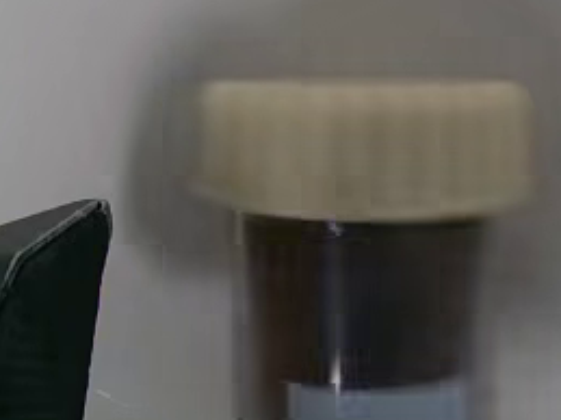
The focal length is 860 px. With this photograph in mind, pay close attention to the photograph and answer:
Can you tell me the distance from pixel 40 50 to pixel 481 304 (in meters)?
0.064

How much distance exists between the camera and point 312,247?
8.7cm

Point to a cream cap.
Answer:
(367, 150)

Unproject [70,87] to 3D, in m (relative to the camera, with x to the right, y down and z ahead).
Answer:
(-0.027, -0.016, 0.111)

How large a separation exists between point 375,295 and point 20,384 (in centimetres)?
3.5

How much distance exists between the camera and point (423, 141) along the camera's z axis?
8.4 centimetres

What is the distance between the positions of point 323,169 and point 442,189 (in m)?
0.012

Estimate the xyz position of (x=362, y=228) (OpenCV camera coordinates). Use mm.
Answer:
(8, 2, 86)

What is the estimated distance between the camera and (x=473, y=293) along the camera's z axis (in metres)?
0.095

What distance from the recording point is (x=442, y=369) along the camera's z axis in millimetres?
90

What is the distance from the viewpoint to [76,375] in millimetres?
87

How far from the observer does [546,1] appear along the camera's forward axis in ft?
0.343

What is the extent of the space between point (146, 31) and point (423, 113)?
0.042 metres

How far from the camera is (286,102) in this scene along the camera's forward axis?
84 mm

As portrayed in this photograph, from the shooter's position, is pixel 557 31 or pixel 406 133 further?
pixel 557 31

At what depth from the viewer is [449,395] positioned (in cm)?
9.1

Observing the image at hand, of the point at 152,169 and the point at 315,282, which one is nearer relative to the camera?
the point at 315,282
